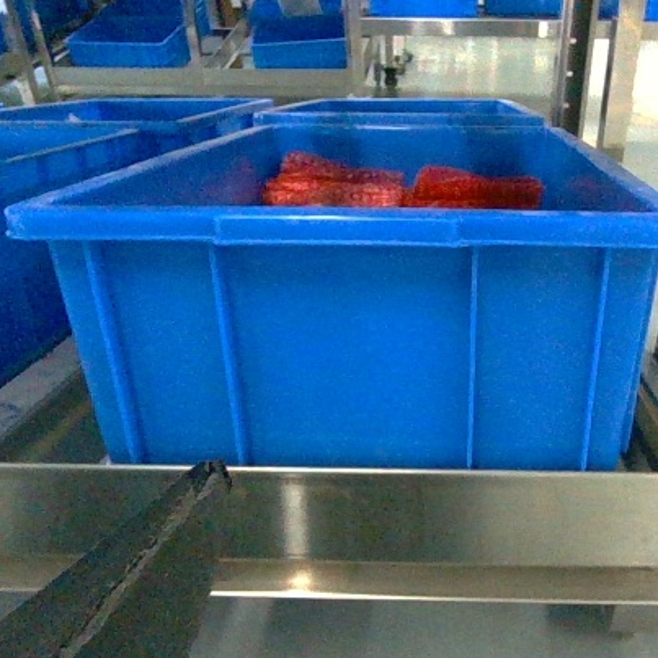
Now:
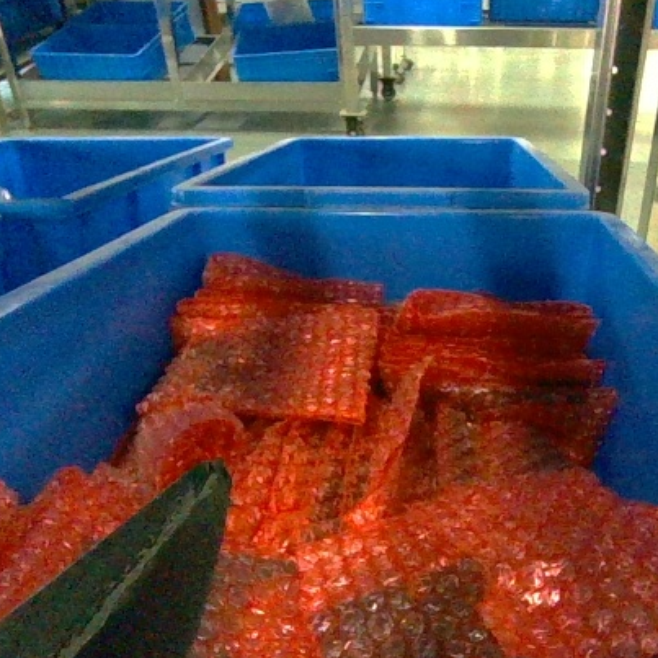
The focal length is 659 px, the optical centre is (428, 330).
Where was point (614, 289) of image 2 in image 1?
[554, 165]
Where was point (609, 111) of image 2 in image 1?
[569, 70]
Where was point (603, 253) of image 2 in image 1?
[550, 149]
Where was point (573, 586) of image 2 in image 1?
hidden
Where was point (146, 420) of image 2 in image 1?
hidden
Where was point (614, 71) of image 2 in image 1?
[572, 39]
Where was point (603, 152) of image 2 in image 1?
[565, 102]
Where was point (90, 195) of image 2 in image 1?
[192, 121]
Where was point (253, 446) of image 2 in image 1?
hidden
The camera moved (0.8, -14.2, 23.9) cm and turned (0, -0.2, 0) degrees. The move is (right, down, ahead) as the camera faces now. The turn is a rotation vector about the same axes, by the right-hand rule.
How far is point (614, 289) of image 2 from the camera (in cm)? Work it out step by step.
In image 1: (554, 165)
Lens distortion: small
Corrected for the turn = (554, 165) rotated by (0, 0.2, 0) degrees = (556, 165)
Parallax in y = 165 − 289 = -124 px
Pixels from centre = 165 − 330 = -165 px
Depth = (focal length × move down − pixels from centre × move ahead) ÷ parallax = (659 × (-14.2) − (-165) × 23.9) ÷ (-124) = (-9357.8 − (-3943.5)) ÷ (-124) = -5414.3 ÷ (-124) = 43.7 cm
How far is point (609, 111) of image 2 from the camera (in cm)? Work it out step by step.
In image 1: (569, 70)
Lens distortion: small
Corrected for the turn = (569, 70) rotated by (0, 0.2, 0) degrees = (571, 70)
Parallax in y = 70 − 111 = -41 px
Pixels from centre = 70 − 330 = -260 px
Depth = (focal length × move down − pixels from centre × move ahead) ÷ parallax = (659 × (-14.2) − (-260) × 23.9) ÷ (-41) = (-9357.8 − (-6214)) ÷ (-41) = -3143.8 ÷ (-41) = 76.7 cm
